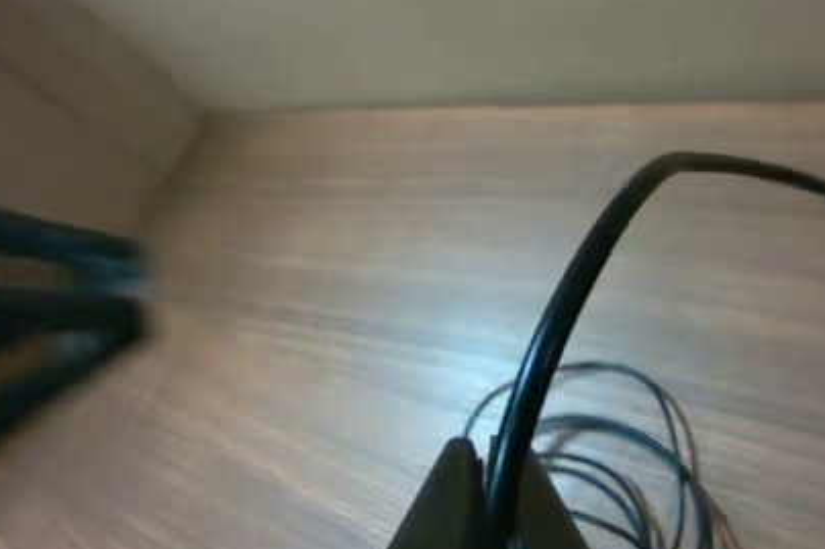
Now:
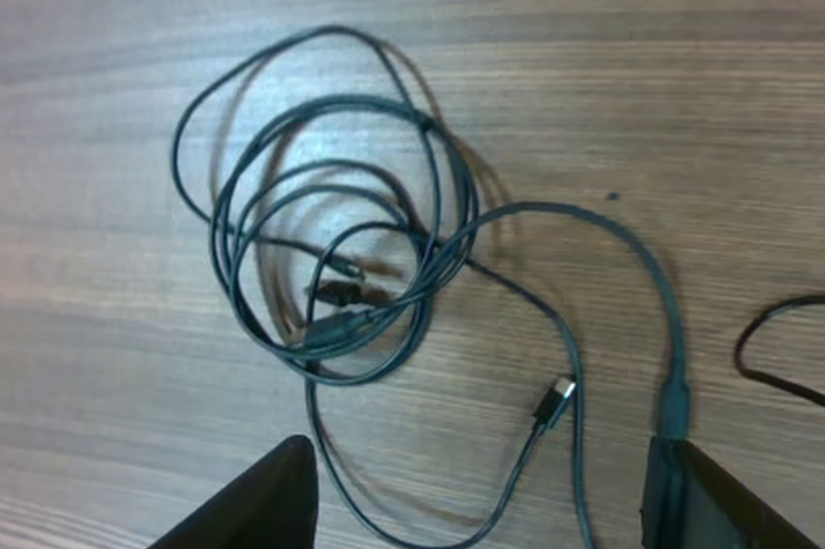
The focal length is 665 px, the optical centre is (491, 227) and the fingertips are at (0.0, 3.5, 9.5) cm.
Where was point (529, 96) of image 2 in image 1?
[778, 475]
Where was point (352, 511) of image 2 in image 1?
out of view
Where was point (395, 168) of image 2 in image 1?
[647, 494]
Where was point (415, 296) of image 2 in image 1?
out of view
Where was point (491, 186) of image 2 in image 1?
[725, 535]
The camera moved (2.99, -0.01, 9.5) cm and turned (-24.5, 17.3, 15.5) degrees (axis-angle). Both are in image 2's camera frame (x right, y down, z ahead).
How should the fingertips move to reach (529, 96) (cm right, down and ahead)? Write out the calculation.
In image 1: (778, 475)
Lens distortion: small, but the point shifts too little to triangulate reliably
Depth: about 30.8 cm
Right of the camera = (x - centre x) * depth / focal length = (529 - 491) * 30.8 / 665 = 1.8 cm
Down from the camera = (y - centre y) * depth / focal length = (96 - 227) * 30.8 / 665 = -6.1 cm
Offset = (right, down, depth) - fingertips = (1.8, -6.1, 30.8) - (0.0, 3.5, 9.5) = (1.8, -9.6, 21.3) cm
Between the fingers? no
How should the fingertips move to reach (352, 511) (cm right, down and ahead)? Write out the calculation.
In image 1: out of view, so can't triangulate
Depth: about 32.9 cm
Right of the camera: about -6.9 cm
Down from the camera: about 14.2 cm
Offset = (right, down, depth) - fingertips = (-6.9, 14.2, 32.9) - (0.0, 3.5, 9.5) = (-6.9, 10.7, 23.4) cm
Between the fingers? no
